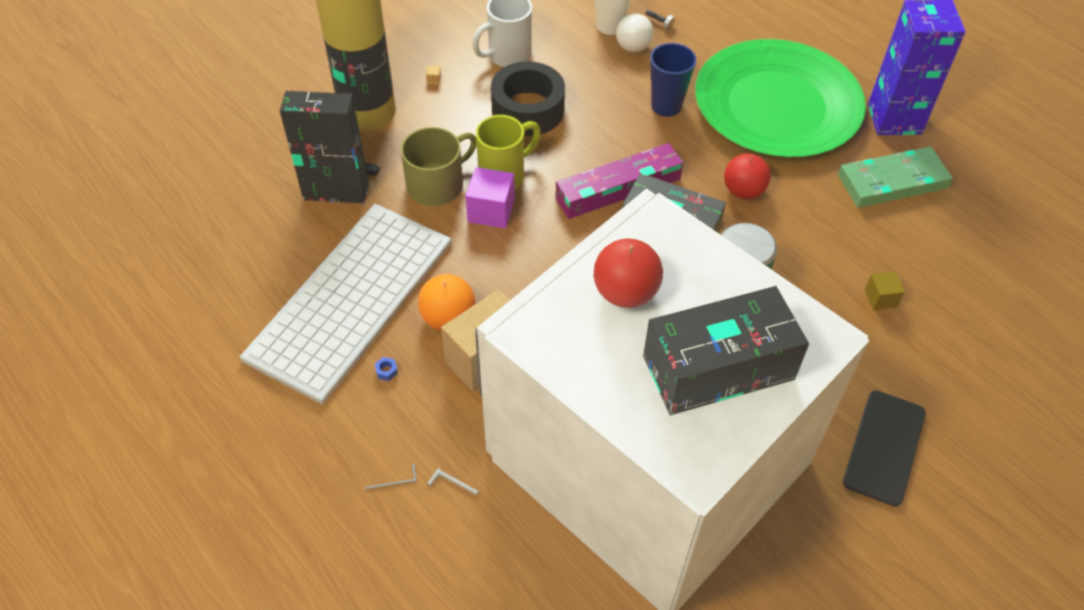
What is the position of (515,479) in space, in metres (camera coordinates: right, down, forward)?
(-0.032, 0.209, 1.240)

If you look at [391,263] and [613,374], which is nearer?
[613,374]

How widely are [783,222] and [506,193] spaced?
1.313 ft

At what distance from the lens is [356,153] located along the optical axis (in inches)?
56.11

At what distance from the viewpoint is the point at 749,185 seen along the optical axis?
1.467m

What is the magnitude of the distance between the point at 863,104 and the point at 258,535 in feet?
3.532

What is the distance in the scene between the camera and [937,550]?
3.931 ft

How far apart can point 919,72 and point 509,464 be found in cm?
82.2

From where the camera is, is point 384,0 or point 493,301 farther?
point 384,0

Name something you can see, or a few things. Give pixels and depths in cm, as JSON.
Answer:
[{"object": "plate", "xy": [780, 97], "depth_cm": 162.9}]

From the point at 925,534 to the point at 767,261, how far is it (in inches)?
14.69

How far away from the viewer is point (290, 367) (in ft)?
4.313

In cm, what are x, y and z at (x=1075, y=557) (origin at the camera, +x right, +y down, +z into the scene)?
(61.4, 29.1, 119.4)

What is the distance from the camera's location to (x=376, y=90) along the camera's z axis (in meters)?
1.529

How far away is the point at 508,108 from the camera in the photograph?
154.7 cm

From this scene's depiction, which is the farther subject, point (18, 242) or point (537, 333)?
point (18, 242)

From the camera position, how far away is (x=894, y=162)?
5.001 feet

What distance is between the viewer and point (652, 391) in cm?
100.7
